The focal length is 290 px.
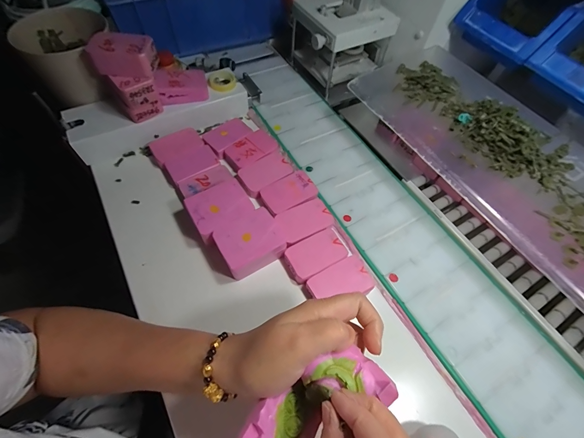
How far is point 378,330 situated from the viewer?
0.739 feet

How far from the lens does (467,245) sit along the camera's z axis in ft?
1.25

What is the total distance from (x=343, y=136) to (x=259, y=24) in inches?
12.55

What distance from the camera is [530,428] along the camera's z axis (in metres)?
0.28

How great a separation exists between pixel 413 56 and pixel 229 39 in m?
0.35

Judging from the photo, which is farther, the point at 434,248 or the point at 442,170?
the point at 434,248

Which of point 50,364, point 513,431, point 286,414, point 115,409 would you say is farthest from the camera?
point 115,409

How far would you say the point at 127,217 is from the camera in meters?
0.38

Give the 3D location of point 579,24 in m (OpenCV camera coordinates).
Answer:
(0.337, -0.228, 0.336)

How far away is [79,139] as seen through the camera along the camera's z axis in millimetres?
384

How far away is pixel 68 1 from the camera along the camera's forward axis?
0.41 m

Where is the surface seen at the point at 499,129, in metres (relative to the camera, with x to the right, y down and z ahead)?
(0.231, -0.099, 0.320)

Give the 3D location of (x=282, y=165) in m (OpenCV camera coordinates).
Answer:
(-0.014, -0.077, 0.413)

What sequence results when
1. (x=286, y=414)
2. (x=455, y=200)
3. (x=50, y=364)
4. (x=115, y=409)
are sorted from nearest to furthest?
(x=286, y=414), (x=50, y=364), (x=115, y=409), (x=455, y=200)

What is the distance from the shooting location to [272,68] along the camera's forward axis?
0.55m

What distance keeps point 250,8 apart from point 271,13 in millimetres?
48

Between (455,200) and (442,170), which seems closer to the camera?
(442,170)

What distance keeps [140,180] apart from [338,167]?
0.29 meters

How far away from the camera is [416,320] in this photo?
32.5 centimetres

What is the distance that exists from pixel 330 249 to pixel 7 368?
302 millimetres

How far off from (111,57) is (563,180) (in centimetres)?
53.3

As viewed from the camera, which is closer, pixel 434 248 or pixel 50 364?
pixel 50 364

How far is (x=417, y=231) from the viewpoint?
1.244 ft
